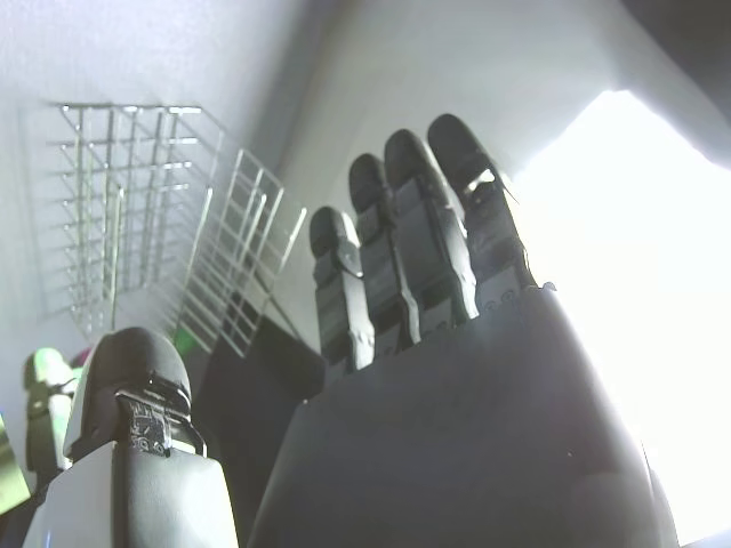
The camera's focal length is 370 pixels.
Question: Give me the depth of pixel (3, 202). [centimetres] Use a full sentence.
Answer: The depth of pixel (3, 202) is 26.8 centimetres.

Question: How far does the camera sit from pixel (410, 111)? [centimetres] Use a full sentence.
Answer: Pixel (410, 111) lies at roughly 41.1 centimetres from the camera.

Question: I'd like the distance from the camera to pixel (281, 38). [centimetres] Use a full sentence.
Answer: The depth of pixel (281, 38) is 35.4 centimetres.

Question: How far from the camera would you say pixel (268, 145) is? [centimetres] Use a full sentence.
Answer: The estimated depth of pixel (268, 145) from the camera is 44.0 centimetres.

Question: Tell me the distance from the viewpoint to pixel (425, 54). [centimetres] Use a full sentence.
Answer: Pixel (425, 54) is at a depth of 38.4 centimetres.

Question: Please compute the straight-line distance between pixel (410, 111) and pixel (268, 145). [centimetres] Use a full sentence.
Answer: The 3D distance between pixel (410, 111) and pixel (268, 145) comes to 17.1 centimetres.

